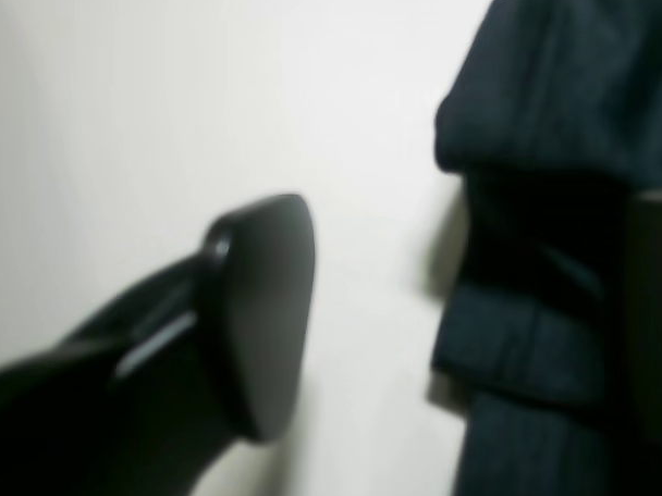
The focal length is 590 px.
Tell me if the point at [617, 146] is nearer to the camera than 4 cm. Answer: No.
Tell me if the point at [453, 317] is nearer to the camera than 9 cm. Answer: No.
Tell me if the point at [542, 331] is nearer to the camera than 5.6 cm. Answer: No.
Tell me if the point at [193, 165] is nearer to the camera than 33 cm. Answer: Yes.
